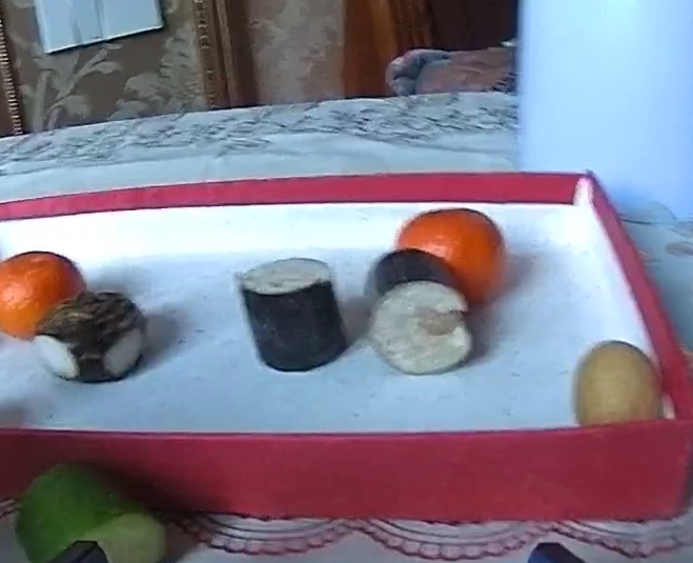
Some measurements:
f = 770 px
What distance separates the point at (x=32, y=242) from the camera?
approx. 386mm
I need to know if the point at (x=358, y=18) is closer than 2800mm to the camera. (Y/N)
Y
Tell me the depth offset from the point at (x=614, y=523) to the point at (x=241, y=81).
approx. 1037mm
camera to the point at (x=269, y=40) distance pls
approx. 1246mm
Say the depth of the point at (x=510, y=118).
approx. 590mm
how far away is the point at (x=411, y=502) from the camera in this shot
approx. 197mm
